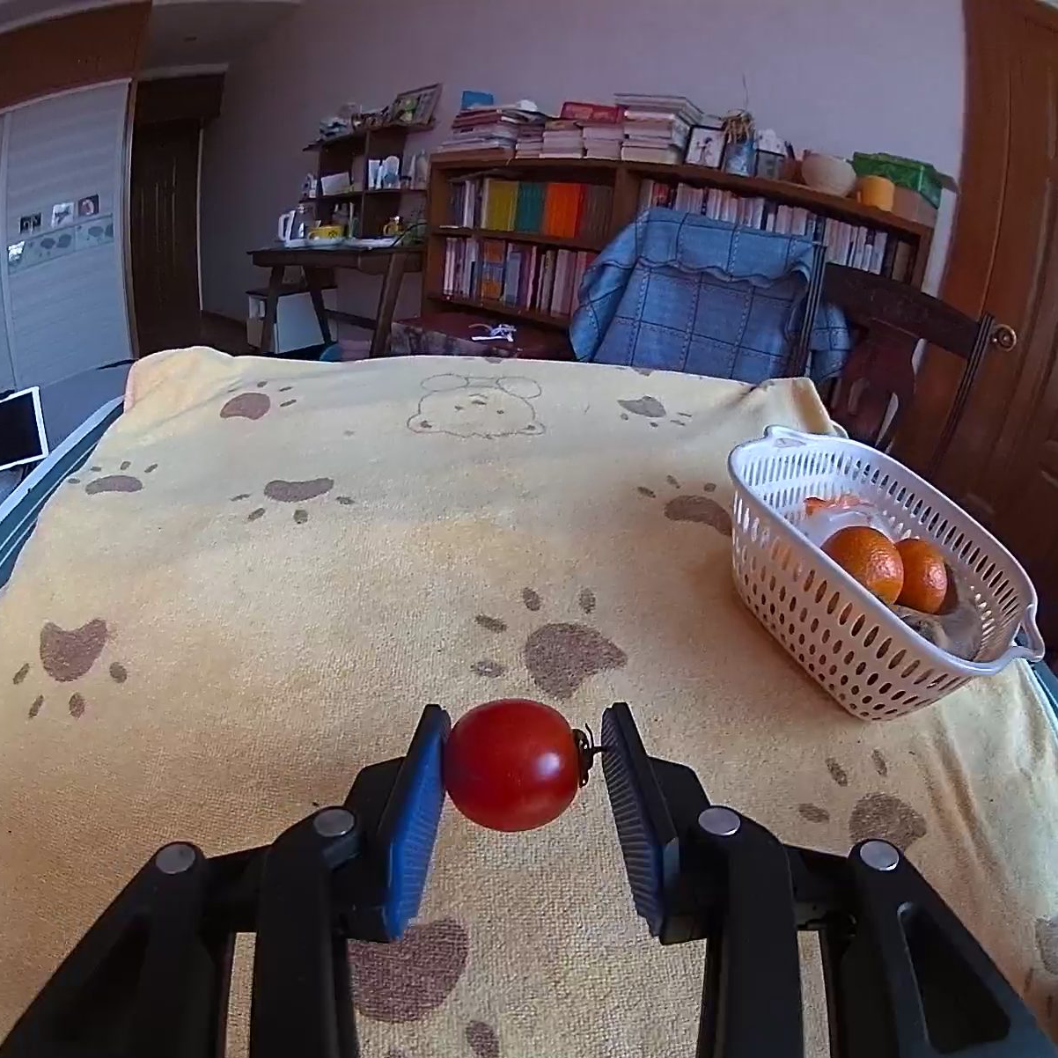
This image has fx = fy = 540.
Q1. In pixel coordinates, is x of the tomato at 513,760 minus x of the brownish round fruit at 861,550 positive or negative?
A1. negative

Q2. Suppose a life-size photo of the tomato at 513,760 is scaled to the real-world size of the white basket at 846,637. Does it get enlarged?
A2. yes

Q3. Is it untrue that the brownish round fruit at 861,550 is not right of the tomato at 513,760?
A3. yes

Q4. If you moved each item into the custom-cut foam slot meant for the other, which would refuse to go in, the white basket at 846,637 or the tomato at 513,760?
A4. the white basket

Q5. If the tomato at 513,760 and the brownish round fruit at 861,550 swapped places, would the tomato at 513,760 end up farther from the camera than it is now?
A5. yes

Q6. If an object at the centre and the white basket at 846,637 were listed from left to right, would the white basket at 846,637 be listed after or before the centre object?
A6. after

